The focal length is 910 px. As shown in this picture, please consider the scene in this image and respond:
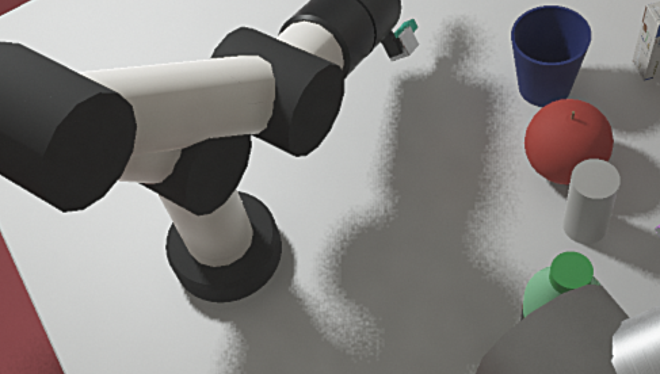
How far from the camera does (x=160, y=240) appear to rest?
2.995ft

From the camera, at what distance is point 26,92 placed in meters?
0.550

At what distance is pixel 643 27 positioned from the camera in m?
0.905

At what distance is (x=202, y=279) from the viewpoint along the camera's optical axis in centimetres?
84.3

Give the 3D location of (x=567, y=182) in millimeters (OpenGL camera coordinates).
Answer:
(222, 4, -856)

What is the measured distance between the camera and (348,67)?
31.96 inches

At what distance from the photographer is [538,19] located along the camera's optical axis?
0.913m

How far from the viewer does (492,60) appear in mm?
980

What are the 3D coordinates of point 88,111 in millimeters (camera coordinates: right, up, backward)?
(-148, 46, -552)

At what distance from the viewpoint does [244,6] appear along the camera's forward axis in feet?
3.507

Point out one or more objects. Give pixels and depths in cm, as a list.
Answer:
- cylinder [590, 201]: 78.8 cm
- cup [549, 44]: 93.7 cm

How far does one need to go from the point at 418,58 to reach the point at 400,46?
0.254 feet
